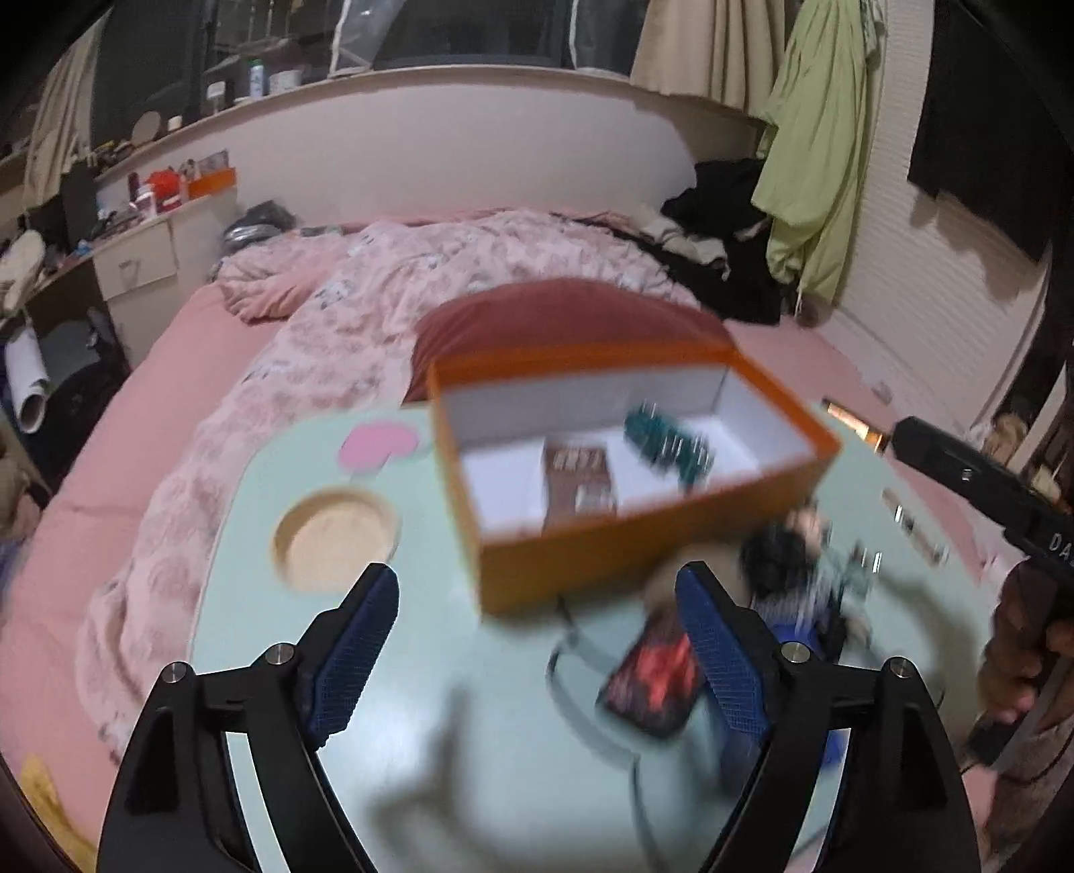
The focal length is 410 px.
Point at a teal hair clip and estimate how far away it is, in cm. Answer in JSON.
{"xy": [664, 442], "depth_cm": 26.4}
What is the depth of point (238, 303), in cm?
74.8
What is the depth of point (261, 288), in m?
0.74
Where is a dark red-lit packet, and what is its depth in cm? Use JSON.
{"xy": [651, 684], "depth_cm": 14.3}
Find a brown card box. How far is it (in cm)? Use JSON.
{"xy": [580, 481], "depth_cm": 23.6}
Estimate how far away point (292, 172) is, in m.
0.94
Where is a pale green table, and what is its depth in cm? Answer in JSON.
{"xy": [469, 739], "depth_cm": 14.3}
